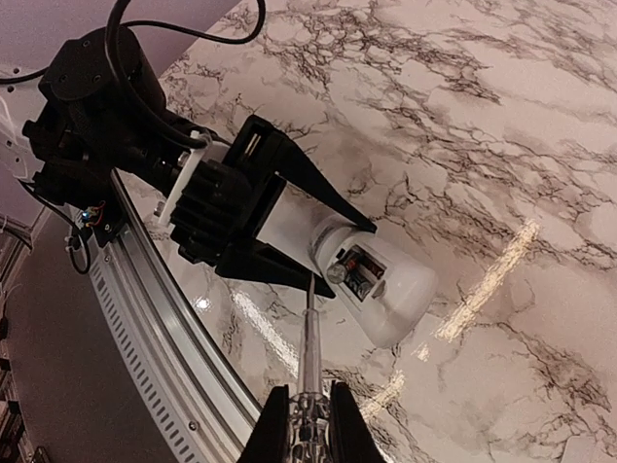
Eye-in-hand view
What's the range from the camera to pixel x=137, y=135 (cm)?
18.3 cm
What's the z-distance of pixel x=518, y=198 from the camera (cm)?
25.9 cm
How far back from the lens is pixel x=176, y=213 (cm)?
12.1 cm
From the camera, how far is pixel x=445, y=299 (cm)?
25.8 cm
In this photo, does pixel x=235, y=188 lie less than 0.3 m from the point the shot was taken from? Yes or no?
yes
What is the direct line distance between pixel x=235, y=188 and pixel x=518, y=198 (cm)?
25.5 cm
